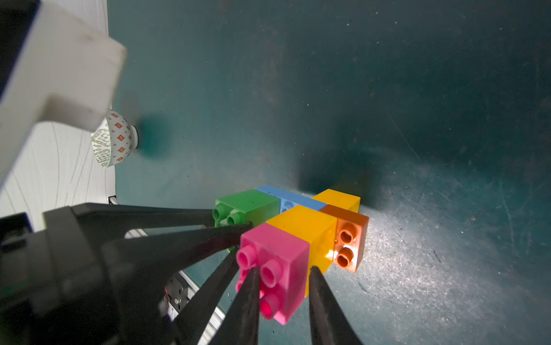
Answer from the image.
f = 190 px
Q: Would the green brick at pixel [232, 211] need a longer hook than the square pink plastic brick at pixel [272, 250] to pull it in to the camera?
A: Yes
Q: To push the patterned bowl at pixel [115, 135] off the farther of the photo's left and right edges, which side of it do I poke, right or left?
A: Left
